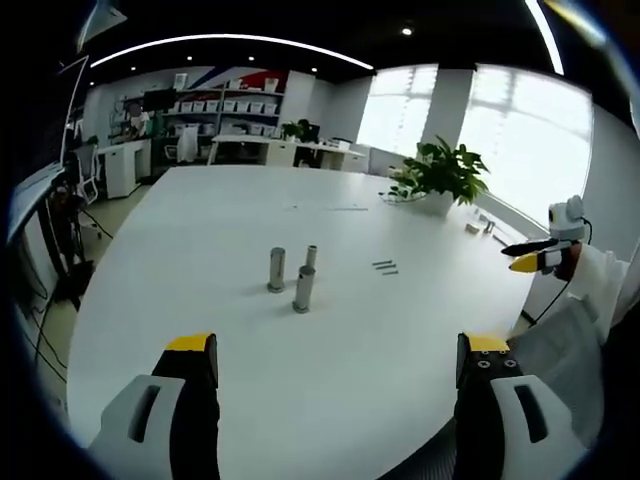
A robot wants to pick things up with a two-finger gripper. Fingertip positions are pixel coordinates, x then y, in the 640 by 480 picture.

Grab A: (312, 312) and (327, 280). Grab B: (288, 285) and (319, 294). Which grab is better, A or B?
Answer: B

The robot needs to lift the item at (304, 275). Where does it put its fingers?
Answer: [[288, 286], [319, 291]]

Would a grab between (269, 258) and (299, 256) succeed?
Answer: No

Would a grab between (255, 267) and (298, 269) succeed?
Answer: Yes

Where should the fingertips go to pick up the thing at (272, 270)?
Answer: [[262, 267], [291, 270]]

